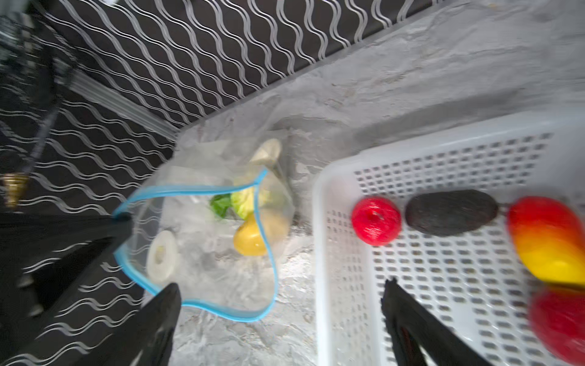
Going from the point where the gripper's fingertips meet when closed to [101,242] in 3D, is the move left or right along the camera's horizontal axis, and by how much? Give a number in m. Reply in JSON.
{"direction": "left", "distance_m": 0.135}

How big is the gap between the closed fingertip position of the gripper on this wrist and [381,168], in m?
0.193

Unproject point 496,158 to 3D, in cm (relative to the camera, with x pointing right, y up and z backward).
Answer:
(21.1, 1.7, -20.1)

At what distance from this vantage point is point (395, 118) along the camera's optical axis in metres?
0.335

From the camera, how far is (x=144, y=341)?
0.226 feet

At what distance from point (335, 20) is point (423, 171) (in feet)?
1.143

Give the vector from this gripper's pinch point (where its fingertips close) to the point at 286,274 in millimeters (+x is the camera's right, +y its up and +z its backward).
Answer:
(9, -106, -258)

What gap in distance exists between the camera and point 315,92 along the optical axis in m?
0.440

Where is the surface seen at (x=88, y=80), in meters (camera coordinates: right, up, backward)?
(-0.524, 0.244, -0.553)

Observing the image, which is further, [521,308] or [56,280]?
[521,308]

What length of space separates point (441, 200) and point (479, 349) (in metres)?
0.146

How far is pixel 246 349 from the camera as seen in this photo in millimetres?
350

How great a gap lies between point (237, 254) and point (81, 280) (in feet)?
0.967

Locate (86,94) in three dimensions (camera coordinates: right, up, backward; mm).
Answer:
(-535, 213, -561)

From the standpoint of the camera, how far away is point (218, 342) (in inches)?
15.00

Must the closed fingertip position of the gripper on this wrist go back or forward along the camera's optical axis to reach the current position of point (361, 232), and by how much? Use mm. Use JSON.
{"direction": "forward", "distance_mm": 168}

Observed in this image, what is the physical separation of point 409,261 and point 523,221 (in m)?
0.114

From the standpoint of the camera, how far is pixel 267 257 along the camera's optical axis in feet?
1.249

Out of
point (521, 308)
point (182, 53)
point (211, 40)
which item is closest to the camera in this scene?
point (521, 308)

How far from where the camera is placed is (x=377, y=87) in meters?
0.368

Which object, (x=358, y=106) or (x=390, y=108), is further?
(x=358, y=106)

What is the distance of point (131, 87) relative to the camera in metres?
0.588

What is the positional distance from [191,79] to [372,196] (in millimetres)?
539

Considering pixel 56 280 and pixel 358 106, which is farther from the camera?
pixel 358 106

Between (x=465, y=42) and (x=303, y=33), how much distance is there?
28.4 centimetres

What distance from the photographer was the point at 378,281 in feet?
0.903

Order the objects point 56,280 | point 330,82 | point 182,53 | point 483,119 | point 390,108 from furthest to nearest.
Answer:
point 182,53, point 330,82, point 390,108, point 483,119, point 56,280
